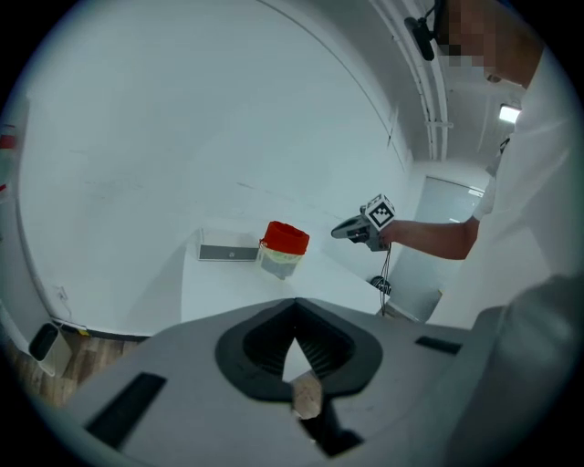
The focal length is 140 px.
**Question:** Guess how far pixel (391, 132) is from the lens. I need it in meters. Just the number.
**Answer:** 1.174

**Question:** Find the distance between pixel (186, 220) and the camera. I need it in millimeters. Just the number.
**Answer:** 489

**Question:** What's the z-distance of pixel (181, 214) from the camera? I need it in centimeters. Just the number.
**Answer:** 47.0

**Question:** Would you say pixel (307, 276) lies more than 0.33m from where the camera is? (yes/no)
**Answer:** Yes.

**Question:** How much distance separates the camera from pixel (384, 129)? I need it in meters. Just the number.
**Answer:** 1.073

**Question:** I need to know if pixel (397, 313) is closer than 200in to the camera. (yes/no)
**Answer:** Yes.

